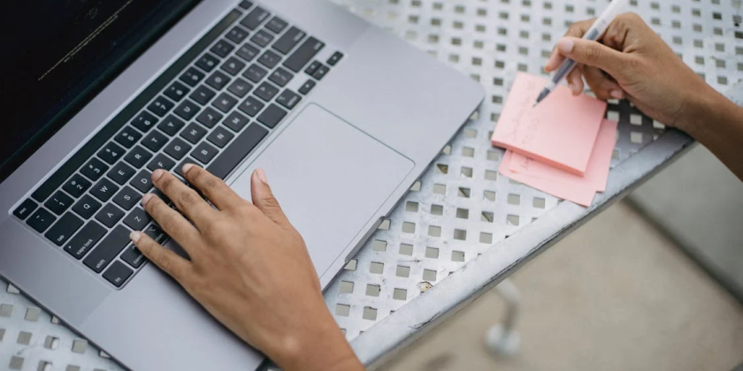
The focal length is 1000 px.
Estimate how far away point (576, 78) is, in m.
0.868
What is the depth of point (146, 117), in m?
0.796
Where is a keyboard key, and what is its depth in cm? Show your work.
Location: (237, 151)
Endpoints: (212, 173), (262, 127)
Size in the image = √((262 - 212)² + (173 - 127)²) = 68 px
Real size ≈ 5.3 cm
Depth = focal length · real size / size in the image = 1000 · 5.3 / 68 = 77.9 cm
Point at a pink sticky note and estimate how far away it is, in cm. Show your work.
Location: (549, 124)
Endpoints: (503, 109), (595, 140)
Size in the image = √((595 - 503)² + (140 - 109)²) = 97 px
Real size ≈ 8.3 cm
Depth = focal length · real size / size in the image = 1000 · 8.3 / 97 = 85.6 cm
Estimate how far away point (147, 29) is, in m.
0.826
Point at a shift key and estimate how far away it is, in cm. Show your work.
Location: (108, 249)
Endpoints: (89, 268), (127, 229)
Size in the image = √((127 - 89)² + (268 - 229)²) = 54 px
Real size ≈ 4.0 cm
Depth = focal length · real size / size in the image = 1000 · 4.0 / 54 = 74.1 cm
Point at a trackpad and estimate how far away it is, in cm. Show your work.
Location: (328, 180)
Endpoints: (275, 140), (372, 215)
Size in the image = √((372 - 275)² + (215 - 140)²) = 123 px
Real size ≈ 9.7 cm
Depth = focal length · real size / size in the image = 1000 · 9.7 / 123 = 78.9 cm
